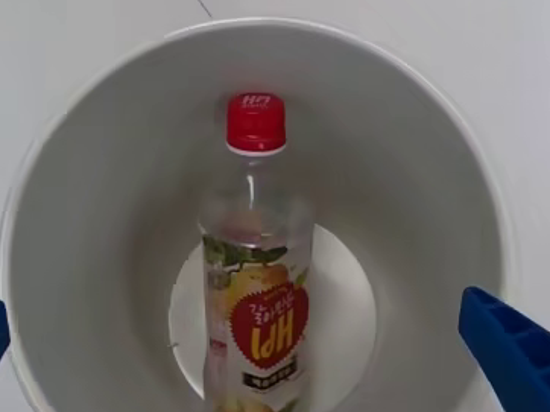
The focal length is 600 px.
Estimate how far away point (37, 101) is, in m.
0.538
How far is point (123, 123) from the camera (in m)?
0.307
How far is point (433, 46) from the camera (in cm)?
52.5
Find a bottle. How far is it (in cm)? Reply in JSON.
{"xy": [259, 245], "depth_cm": 31.4}
